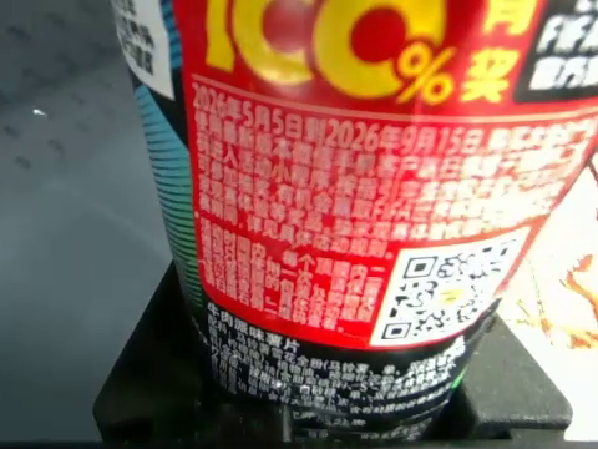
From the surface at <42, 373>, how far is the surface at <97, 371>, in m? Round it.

0.03

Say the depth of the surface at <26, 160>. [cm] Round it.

26

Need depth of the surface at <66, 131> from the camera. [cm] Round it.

28

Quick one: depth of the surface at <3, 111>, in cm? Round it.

24

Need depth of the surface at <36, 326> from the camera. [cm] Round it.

21

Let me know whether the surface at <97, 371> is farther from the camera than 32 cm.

Nope

